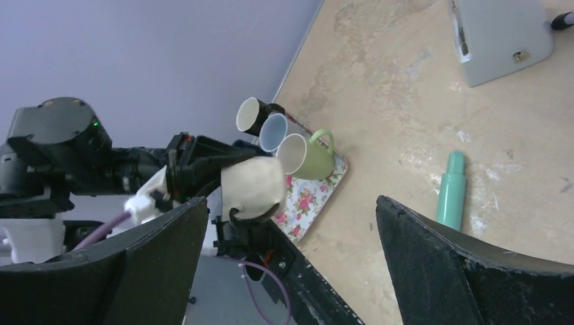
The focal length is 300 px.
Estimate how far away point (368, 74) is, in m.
0.602
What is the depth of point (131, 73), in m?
0.653
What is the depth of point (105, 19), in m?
0.587
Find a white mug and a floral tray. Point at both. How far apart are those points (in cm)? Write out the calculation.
White mug: pixel (277, 128), depth ≈ 63.8 cm
Floral tray: pixel (309, 193), depth ≈ 64.1 cm
Difference across the image ≈ 15.7 cm
Depth difference = 64.1 − 63.8 = 0.3 cm
Total distance = √(difference across the image² + depth difference²) = √(15.7² + 0.3²) = 15.7 cm
